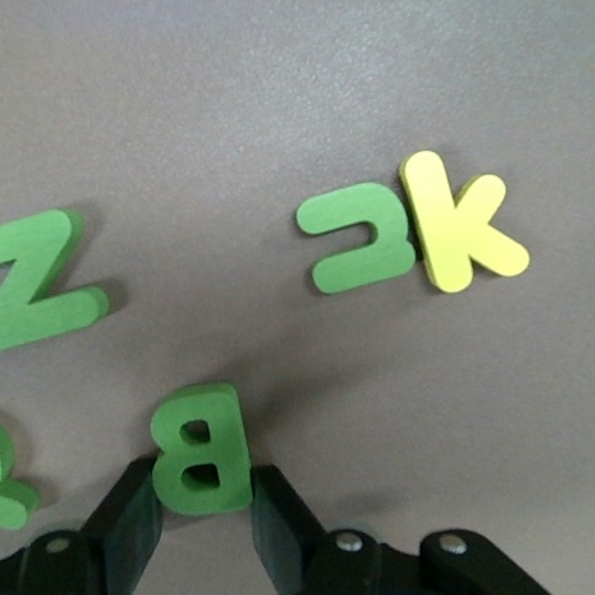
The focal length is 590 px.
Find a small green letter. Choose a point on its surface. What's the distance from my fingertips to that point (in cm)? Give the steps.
Where the fingertips would meet: pixel (206, 490), depth ≈ 16.4 cm
Small green letter: pixel (203, 467), depth ≈ 15.3 cm
Forward = object depth - fingertip depth = 15.3 - 16.4 = -1.1 cm
Right of the fingertips ≈ 0.0 cm
Down from the fingertips ≈ -1.0 cm
Total distance = sqrt(forward^2 + right^2 + down^2) = sqrt((-1.1)^2 + 0.0^2 + (-1.0)^2) = 1.5 cm
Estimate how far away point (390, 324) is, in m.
0.146
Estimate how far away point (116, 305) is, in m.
0.148
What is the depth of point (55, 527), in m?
0.157
